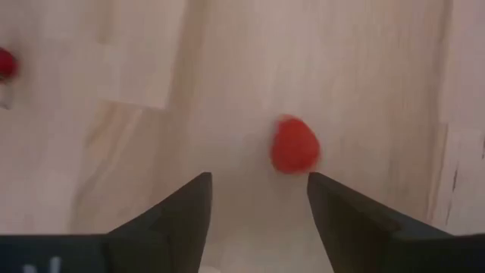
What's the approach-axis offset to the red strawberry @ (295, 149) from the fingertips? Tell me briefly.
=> Looks like 0.4 in.
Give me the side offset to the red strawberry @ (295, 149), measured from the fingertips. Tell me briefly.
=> 0.6 in right or so.
